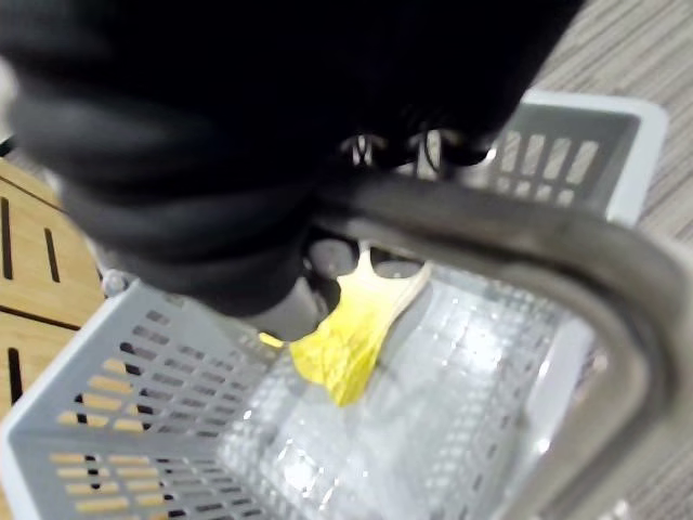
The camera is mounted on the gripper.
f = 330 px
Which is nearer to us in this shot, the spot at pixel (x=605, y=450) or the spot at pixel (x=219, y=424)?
the spot at pixel (x=605, y=450)
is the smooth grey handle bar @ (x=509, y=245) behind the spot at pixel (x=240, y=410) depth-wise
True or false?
false
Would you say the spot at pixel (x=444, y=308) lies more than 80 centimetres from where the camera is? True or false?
false
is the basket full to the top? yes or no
no, it's mostly empty
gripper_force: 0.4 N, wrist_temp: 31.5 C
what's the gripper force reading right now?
0.4 N
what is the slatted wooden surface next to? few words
next to the grey plastic basket
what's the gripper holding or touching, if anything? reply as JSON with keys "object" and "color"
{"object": "crinkly fabric-like item", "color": "yellow"}
